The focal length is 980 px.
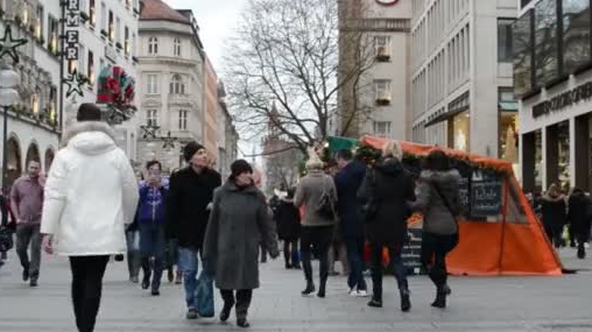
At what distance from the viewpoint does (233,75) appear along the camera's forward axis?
54693 mm

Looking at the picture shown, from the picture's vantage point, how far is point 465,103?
53221 millimetres

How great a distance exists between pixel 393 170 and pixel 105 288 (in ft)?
17.7

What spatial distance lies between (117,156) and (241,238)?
205 centimetres

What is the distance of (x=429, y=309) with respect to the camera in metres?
11.4

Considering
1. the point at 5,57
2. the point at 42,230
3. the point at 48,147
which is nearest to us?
the point at 42,230

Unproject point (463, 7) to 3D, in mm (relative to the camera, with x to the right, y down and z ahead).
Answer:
(9051, -8581, 53071)

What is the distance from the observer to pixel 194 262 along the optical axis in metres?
10.5

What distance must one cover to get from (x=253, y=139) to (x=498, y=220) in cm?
3860

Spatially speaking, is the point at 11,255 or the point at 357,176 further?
the point at 11,255

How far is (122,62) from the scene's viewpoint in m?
64.8

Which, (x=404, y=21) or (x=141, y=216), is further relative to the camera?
(x=404, y=21)

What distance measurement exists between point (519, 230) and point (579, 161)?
766 inches

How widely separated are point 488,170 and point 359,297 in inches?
204

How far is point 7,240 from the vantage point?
1909 centimetres

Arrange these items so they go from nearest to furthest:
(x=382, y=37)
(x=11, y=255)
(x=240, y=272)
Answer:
(x=240, y=272)
(x=11, y=255)
(x=382, y=37)

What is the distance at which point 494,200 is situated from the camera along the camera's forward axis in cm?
1711

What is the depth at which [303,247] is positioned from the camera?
43.5 feet

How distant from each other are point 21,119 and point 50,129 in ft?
20.7

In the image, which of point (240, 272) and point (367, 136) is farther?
point (367, 136)

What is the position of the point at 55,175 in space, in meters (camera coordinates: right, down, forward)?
(-1.96, 0.08, 7.91)

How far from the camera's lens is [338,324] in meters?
10.0

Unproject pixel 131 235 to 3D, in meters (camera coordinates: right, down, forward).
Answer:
(-2.69, 1.14, 15.85)
